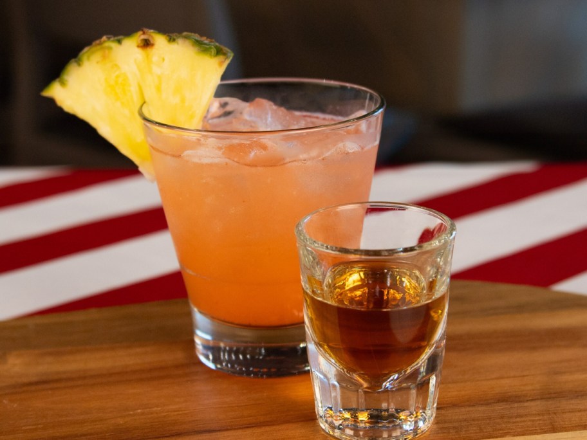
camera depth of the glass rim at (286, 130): 0.405 m
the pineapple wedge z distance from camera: 0.438 m
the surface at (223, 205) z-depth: 0.424 m
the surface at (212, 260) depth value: 0.438 m
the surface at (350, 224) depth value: 0.411 m
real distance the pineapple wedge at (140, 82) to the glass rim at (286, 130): 0.066 m
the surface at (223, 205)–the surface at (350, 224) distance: 0.047 m
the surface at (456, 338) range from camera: 0.464 m
